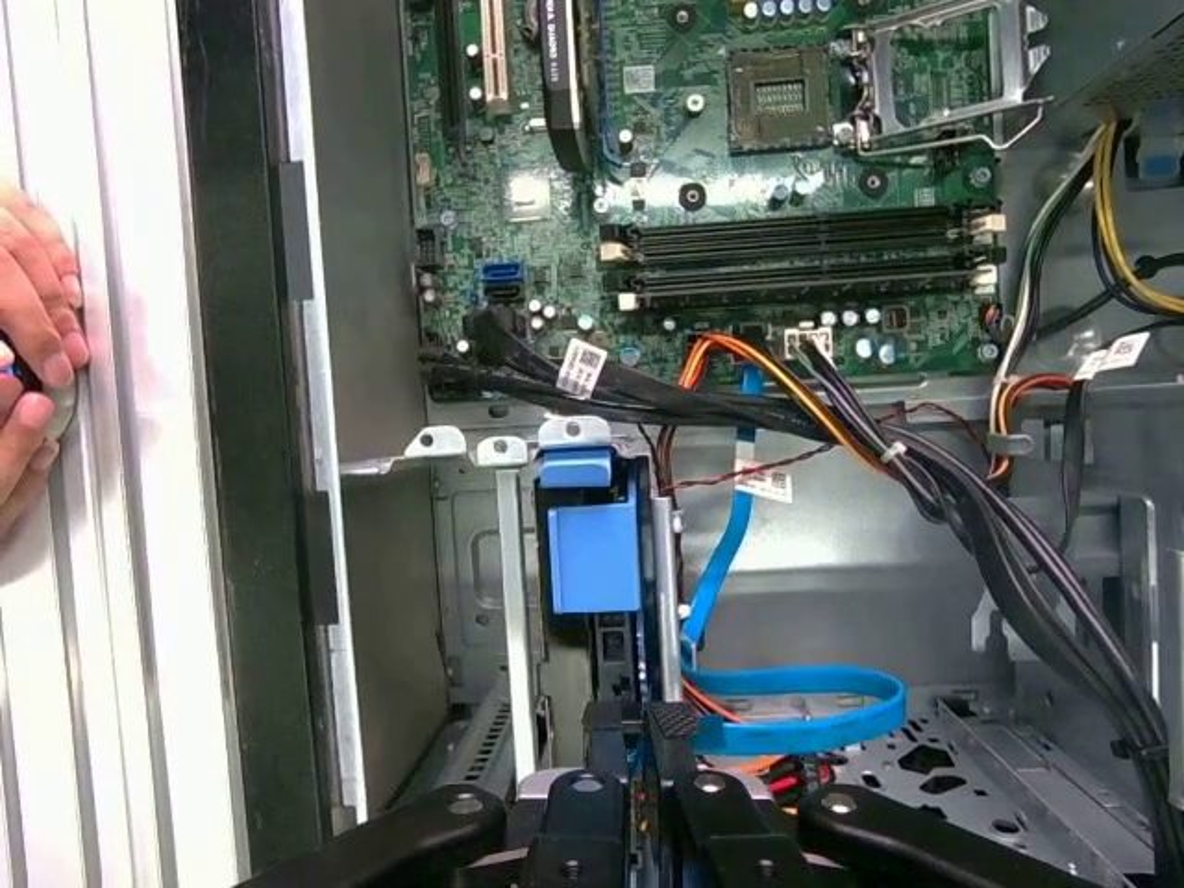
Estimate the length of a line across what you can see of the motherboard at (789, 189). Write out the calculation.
True size ≈ 24.6 cm
Endpoints: (415, 189), (998, 189)
Size in pixels = 998 - 415 = 583 px
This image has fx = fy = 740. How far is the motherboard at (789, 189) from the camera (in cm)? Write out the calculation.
Depth = focal length · true size / size in pixels = 740 · 24.6 / 583 = 31.2 cm
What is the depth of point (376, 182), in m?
0.268
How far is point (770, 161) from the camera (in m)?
0.309
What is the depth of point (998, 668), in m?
0.328
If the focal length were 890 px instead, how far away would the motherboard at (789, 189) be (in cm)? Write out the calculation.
Depth = focal length · true size / size in pixels = 890 · 24.6 / 583 = 37.6 cm
